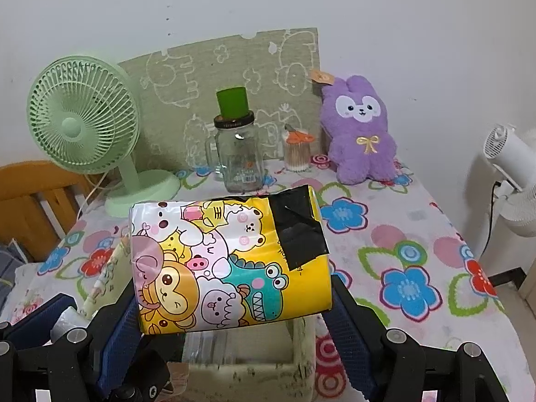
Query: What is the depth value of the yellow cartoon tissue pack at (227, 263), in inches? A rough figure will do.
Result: 4in
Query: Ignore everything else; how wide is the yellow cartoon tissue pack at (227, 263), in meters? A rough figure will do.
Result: 0.05m
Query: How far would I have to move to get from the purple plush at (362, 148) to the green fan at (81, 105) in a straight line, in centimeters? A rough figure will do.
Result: 47cm
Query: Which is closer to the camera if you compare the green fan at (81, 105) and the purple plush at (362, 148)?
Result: the green fan
